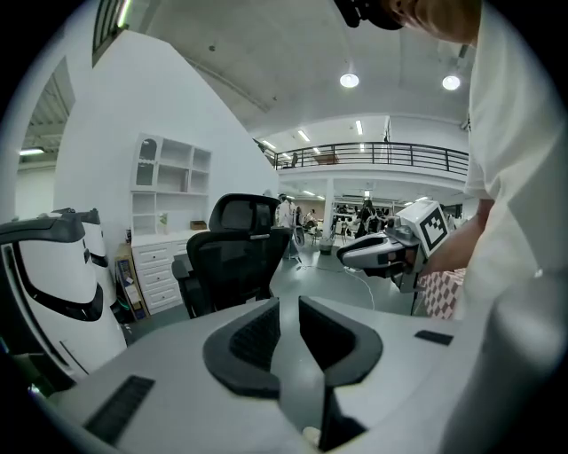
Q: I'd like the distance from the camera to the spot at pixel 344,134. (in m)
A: 5.95
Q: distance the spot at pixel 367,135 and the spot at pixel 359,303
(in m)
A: 7.76
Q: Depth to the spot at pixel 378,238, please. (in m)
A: 0.24
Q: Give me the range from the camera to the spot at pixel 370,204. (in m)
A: 1.65
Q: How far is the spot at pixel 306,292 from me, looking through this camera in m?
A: 1.84
